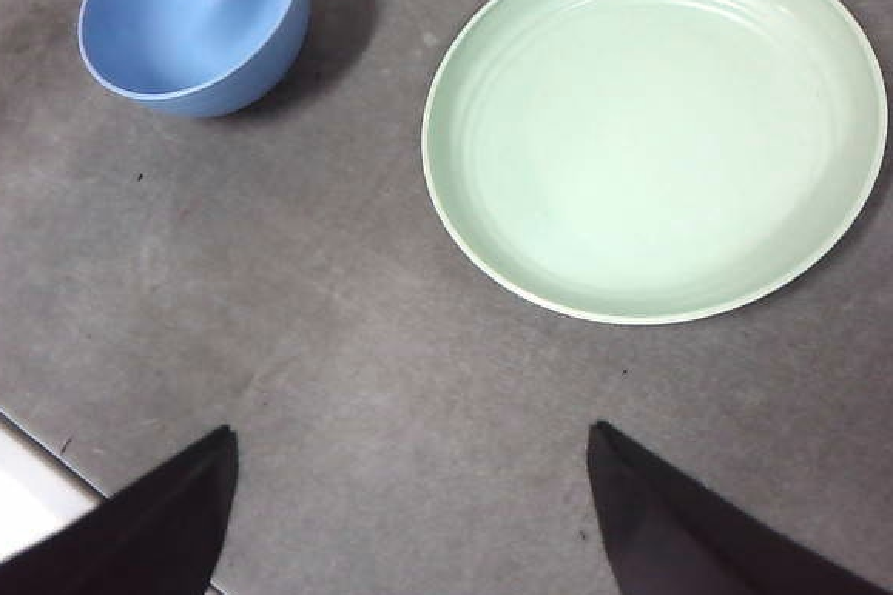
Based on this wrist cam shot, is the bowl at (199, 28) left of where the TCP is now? yes
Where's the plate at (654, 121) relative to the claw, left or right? right
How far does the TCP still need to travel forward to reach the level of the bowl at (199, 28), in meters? 0.355 m
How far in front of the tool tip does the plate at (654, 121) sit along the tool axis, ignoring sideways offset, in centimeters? 23.9 cm
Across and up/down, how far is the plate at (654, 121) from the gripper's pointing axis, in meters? 0.117 m to the right, 0.022 m up
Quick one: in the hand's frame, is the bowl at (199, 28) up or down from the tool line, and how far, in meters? 0.061 m up
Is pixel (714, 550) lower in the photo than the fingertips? yes
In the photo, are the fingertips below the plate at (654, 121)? yes
